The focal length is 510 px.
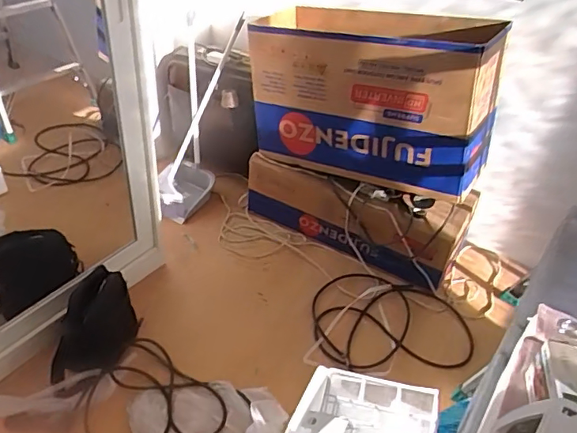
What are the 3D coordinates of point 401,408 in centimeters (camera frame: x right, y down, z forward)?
(29.1, 49.4, 130.4)

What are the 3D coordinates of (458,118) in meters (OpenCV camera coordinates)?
(0.502, -0.288, 1.497)

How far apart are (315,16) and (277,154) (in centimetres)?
54.4

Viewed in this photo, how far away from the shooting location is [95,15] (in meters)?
2.079

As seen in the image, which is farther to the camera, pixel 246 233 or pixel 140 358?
pixel 246 233

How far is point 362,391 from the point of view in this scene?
4.397 ft

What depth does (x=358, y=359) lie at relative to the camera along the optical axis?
1.567 metres

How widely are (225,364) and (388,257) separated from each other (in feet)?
2.251

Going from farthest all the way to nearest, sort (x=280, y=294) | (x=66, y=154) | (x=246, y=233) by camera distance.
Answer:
(x=66, y=154), (x=246, y=233), (x=280, y=294)

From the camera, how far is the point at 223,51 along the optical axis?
200.1 cm

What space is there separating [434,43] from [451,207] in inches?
22.54

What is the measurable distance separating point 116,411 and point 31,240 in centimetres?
56.4

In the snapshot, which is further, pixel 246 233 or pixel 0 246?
pixel 246 233

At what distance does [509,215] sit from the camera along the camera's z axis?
6.495 ft

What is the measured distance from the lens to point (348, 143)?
1746mm

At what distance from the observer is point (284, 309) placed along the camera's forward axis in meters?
1.712

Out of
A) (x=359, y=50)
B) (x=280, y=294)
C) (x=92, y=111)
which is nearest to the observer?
(x=359, y=50)

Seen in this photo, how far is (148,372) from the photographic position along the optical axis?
1.433 m

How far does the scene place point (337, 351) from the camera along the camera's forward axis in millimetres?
1596

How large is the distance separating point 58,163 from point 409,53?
1.486 m

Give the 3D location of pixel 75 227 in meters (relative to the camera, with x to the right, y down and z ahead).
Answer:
(-0.819, 0.041, 1.954)

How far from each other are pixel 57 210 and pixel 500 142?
1.687m

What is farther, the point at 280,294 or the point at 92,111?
the point at 92,111
